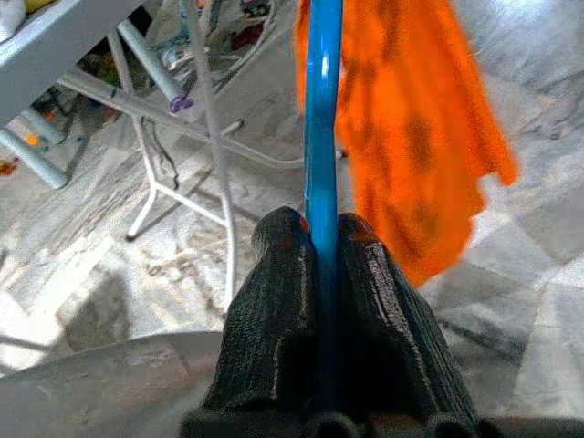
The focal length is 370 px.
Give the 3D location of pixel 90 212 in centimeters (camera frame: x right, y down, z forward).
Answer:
(-81.5, -0.3, 148.6)

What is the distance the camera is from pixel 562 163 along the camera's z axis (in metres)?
0.868

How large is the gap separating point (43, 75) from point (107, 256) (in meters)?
0.982

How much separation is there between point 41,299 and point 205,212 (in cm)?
77.0

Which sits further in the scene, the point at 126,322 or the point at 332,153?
the point at 126,322

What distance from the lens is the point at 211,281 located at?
41.50 inches

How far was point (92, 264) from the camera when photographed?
1.299 metres

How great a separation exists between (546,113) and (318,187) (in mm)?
1113

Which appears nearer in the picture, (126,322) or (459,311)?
(459,311)

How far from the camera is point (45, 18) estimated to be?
0.433 m

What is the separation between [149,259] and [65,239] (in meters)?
0.498

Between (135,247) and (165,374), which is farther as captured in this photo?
(135,247)

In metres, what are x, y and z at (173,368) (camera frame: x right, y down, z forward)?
(-0.089, 0.116, 0.275)

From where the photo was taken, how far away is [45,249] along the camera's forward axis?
57.79 inches

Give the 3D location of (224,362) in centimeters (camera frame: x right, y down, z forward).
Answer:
(-1.1, 2.5, 6.1)

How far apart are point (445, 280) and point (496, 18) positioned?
0.962m

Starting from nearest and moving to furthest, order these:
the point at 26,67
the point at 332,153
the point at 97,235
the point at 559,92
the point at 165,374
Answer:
the point at 332,153, the point at 165,374, the point at 26,67, the point at 559,92, the point at 97,235

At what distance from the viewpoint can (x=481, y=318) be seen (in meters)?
0.756

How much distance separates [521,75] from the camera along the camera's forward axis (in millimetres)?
1057

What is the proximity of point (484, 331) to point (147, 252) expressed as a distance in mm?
1002

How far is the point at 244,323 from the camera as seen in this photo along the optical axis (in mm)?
62

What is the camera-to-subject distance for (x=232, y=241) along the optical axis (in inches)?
37.44

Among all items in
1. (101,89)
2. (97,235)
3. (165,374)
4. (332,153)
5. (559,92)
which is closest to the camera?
(332,153)
